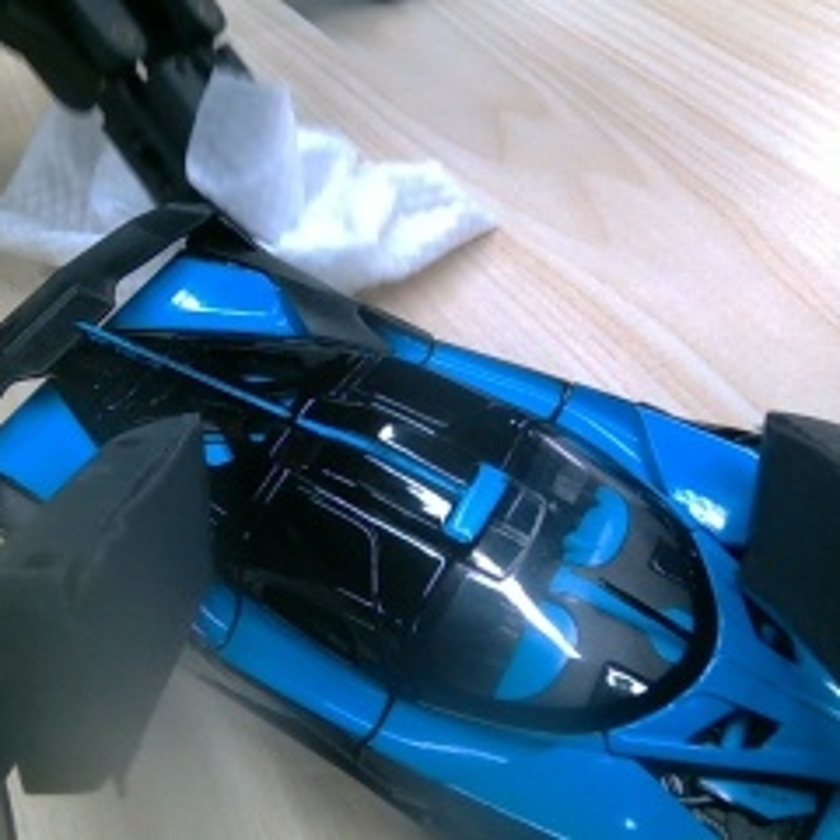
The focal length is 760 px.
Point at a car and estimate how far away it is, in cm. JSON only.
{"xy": [477, 610], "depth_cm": 9.5}
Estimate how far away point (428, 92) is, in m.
0.221
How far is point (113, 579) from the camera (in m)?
0.064
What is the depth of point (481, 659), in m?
0.094
